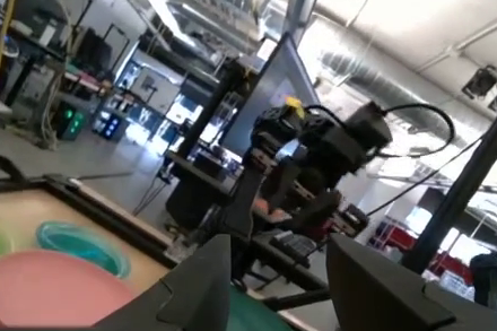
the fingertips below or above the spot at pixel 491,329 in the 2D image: Above.
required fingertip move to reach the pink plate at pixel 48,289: Left 0.25m / down 0.22m / forward 0.29m.
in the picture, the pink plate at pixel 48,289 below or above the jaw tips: Below.
